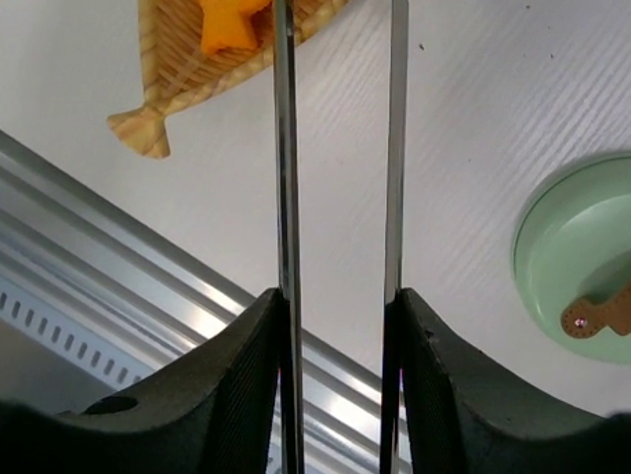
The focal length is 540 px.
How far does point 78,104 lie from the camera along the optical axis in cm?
31.4

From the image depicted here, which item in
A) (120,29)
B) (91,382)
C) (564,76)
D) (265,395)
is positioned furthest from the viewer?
(91,382)

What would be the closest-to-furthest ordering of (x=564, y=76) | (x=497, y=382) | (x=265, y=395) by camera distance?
(x=497, y=382) < (x=265, y=395) < (x=564, y=76)

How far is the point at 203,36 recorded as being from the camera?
244 mm

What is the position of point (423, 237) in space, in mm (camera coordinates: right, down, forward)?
(59, 0, 291)

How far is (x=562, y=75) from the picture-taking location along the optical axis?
0.777ft

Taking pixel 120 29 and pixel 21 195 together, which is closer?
pixel 120 29

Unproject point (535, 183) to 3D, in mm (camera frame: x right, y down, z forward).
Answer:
(109, -27, 262)

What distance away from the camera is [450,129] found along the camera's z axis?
26.2 centimetres

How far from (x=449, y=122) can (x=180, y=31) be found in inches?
5.21

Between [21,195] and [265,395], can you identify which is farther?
[21,195]

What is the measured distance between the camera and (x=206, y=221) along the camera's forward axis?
32.6cm

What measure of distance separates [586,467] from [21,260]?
1.319 feet

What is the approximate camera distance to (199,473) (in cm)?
6.2

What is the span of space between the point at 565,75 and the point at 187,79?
0.172 metres

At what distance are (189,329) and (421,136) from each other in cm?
20.1

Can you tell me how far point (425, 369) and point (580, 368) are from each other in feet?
0.826

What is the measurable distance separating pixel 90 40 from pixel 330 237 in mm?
168

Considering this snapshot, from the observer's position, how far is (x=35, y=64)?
0.310 metres

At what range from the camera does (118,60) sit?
0.967 feet

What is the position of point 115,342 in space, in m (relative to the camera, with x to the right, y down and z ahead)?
(-0.138, 0.072, 0.386)

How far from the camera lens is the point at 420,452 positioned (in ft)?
0.325

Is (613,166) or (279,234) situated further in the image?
(279,234)
